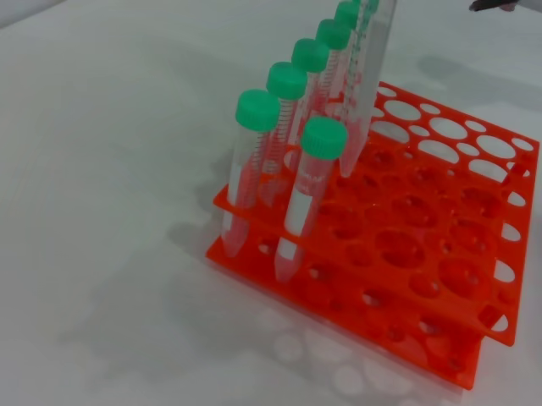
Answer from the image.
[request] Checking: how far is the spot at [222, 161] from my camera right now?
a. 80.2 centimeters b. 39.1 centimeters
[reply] b.
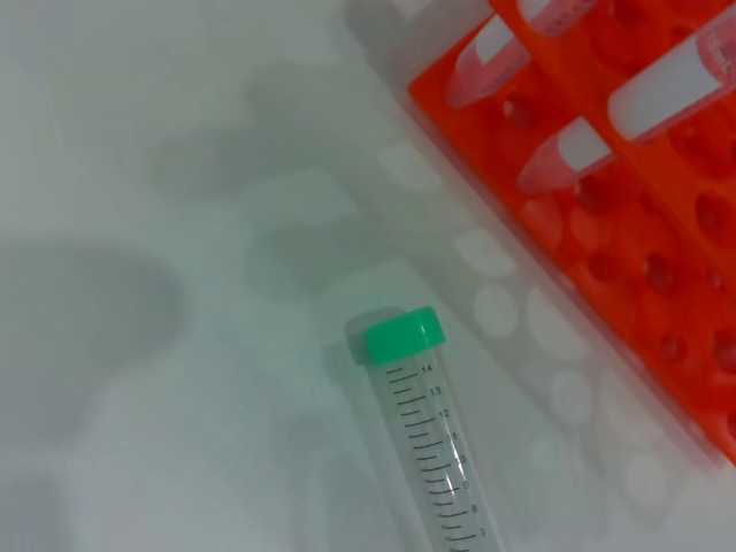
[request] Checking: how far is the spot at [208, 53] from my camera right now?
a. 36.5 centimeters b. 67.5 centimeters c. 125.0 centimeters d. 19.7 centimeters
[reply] d.
